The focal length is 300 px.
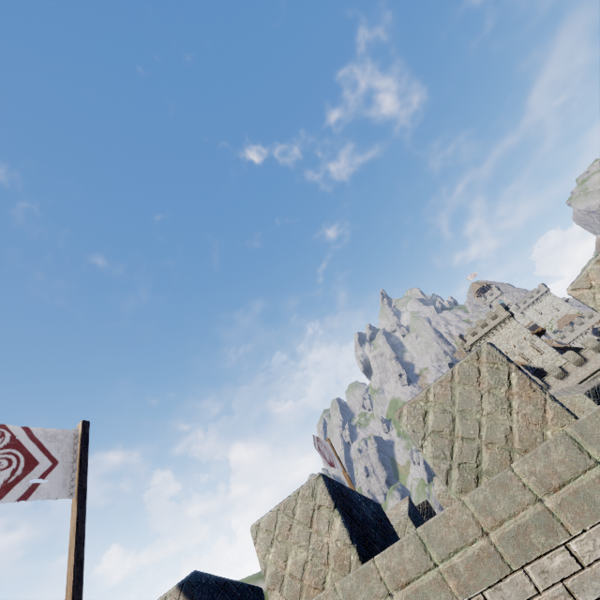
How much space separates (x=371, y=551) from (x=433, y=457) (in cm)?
137

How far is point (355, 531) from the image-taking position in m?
3.47

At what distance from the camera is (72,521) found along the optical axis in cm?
548

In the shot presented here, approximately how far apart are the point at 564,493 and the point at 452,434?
3.06ft

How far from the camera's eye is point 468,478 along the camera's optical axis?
2936 mm

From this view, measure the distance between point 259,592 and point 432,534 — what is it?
3.73 m

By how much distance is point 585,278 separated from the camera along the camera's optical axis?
319 cm

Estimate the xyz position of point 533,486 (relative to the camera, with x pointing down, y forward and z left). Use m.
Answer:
(1.53, 2.46, -1.92)

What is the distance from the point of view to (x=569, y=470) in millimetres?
2379

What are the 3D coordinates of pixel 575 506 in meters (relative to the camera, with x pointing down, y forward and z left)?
(1.58, 2.29, -2.10)

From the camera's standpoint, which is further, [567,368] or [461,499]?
[567,368]

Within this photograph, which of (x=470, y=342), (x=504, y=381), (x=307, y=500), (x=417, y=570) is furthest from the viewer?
(x=470, y=342)

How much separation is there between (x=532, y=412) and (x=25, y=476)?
7.85 meters

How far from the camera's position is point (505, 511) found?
250cm

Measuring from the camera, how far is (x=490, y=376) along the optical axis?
3143mm

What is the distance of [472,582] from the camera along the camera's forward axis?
2455 millimetres

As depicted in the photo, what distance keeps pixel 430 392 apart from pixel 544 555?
149 centimetres

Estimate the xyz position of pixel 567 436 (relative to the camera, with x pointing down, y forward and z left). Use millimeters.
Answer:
(1116, 2455, -2190)

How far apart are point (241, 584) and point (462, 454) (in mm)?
4143

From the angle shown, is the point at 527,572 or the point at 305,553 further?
the point at 305,553

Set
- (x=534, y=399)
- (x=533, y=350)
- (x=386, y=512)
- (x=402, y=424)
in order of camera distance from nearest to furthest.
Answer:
1. (x=534, y=399)
2. (x=402, y=424)
3. (x=386, y=512)
4. (x=533, y=350)

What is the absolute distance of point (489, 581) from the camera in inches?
94.5

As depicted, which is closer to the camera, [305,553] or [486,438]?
[486,438]
